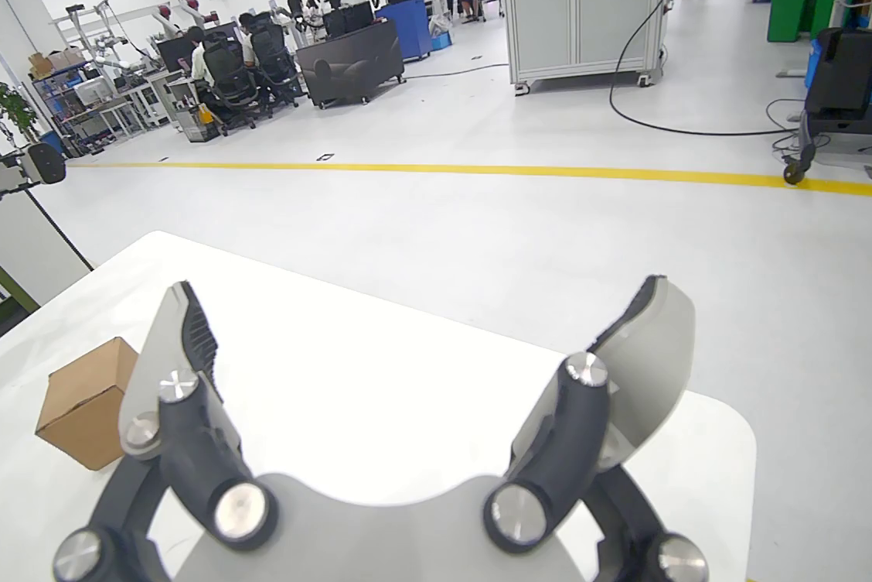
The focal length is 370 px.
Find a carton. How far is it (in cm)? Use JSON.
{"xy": [89, 412], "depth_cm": 32.0}
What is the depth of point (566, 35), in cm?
230.4
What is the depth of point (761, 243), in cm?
112.7
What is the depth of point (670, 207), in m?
1.38
